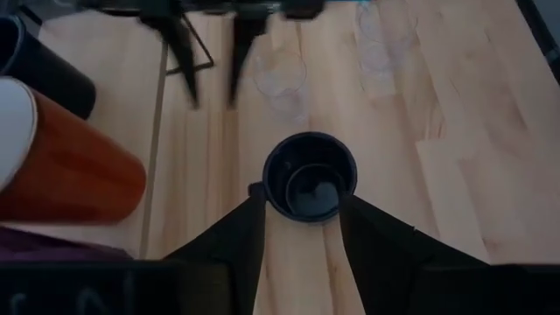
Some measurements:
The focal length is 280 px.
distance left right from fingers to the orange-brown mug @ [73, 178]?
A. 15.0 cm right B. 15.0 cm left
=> B
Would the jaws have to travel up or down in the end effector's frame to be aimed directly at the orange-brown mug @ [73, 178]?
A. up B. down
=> B
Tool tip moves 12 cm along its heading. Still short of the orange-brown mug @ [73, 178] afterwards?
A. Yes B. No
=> B
